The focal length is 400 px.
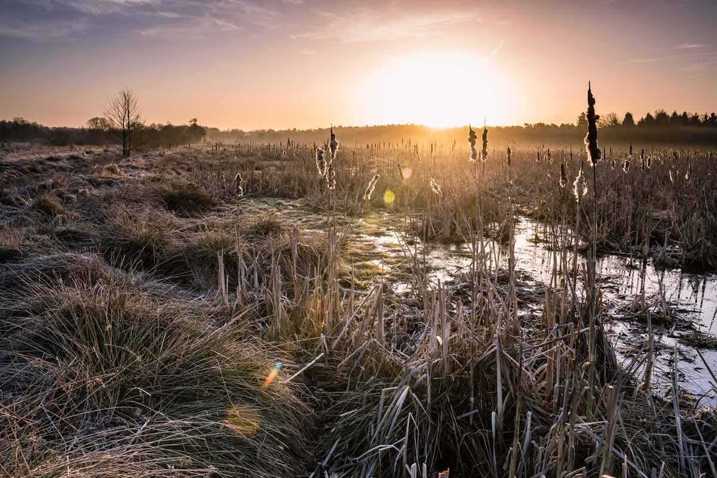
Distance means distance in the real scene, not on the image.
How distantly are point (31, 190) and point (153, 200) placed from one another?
3971 mm

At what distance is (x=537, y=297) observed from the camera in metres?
3.58

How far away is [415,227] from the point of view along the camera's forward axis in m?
6.78

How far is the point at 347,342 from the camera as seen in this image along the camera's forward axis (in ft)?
8.73

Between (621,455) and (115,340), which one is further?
(115,340)

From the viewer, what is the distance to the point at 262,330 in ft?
9.20

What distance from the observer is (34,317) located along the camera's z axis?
226 centimetres

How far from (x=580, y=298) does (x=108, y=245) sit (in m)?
4.87

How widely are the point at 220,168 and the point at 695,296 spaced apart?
12.8m

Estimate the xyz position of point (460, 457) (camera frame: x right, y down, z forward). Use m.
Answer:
(0.46, 0.98, 1.80)

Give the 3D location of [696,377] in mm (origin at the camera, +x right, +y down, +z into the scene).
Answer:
(2142, 879, 2545)

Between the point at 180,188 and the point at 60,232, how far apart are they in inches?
123

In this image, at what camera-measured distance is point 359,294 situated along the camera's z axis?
3949 mm

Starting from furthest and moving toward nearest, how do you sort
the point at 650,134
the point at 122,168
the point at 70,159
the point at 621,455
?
the point at 650,134, the point at 70,159, the point at 122,168, the point at 621,455

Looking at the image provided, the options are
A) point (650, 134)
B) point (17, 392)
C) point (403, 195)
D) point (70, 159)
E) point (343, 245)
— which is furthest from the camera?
point (650, 134)

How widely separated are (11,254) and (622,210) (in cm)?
780

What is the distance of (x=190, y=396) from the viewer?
1893mm

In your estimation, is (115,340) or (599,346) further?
(599,346)

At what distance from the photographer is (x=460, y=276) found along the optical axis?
3.62 metres

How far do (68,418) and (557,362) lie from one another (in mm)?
2061

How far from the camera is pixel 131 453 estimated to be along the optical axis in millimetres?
1465

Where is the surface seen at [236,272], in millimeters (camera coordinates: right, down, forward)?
(-1294, 353, 4281)
